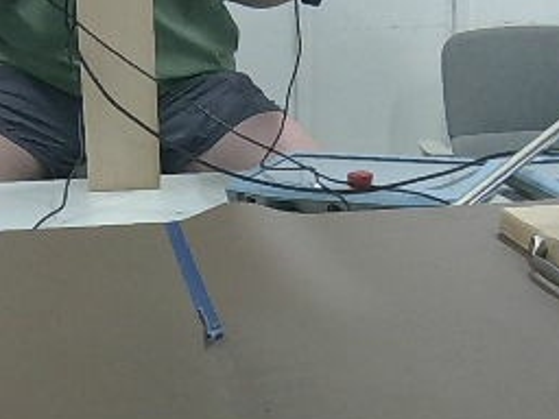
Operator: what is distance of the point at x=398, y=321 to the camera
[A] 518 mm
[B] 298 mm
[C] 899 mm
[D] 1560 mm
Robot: A
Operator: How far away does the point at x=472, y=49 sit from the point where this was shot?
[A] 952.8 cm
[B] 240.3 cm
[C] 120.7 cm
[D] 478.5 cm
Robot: B
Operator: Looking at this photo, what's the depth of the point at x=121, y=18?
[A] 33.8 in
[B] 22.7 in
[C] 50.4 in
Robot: C
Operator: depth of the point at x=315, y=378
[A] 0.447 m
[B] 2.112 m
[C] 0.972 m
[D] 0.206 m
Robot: A
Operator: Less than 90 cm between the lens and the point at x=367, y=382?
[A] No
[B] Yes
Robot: B
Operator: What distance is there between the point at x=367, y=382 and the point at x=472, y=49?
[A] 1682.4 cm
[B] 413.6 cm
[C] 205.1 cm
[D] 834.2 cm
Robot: C
